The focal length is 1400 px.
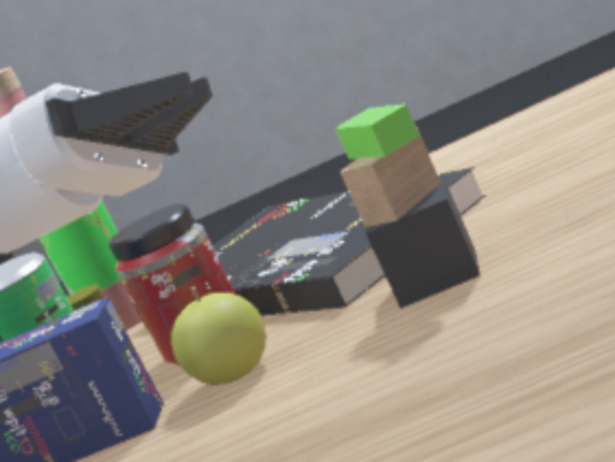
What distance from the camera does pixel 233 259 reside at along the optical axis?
111.7 centimetres

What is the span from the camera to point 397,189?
2.910ft

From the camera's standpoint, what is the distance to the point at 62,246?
3.739ft

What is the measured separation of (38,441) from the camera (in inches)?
35.37

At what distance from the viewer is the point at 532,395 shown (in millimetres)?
690

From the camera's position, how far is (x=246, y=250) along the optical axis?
1124 mm

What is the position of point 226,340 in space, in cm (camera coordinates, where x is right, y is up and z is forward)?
(-5.1, -6.9, 88.2)

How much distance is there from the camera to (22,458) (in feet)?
2.961

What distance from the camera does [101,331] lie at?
875 millimetres

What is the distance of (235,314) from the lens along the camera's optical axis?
89.0cm
